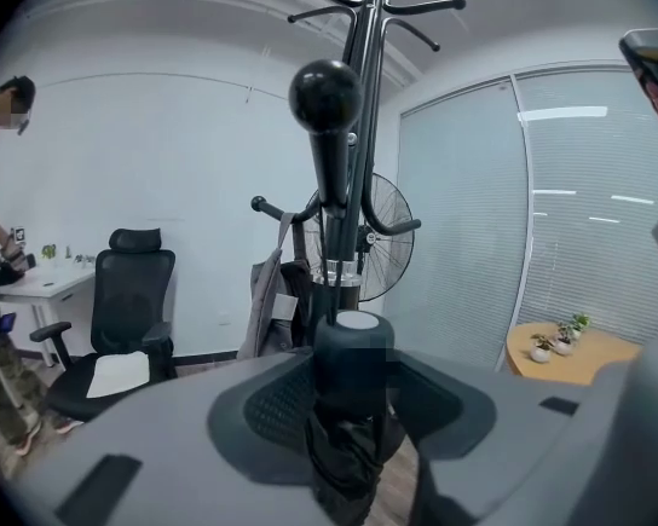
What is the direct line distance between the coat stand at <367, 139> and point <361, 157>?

24mm.

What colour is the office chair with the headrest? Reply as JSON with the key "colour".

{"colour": "black"}

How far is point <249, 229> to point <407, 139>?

1579mm.

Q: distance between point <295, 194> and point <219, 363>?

1495mm.

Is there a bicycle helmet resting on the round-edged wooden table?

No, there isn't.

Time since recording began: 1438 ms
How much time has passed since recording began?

1438 ms

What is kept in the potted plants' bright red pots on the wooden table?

The pots on the wooden table are whitish, not bright red, and they hold small green plants.

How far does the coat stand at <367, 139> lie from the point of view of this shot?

157mm.

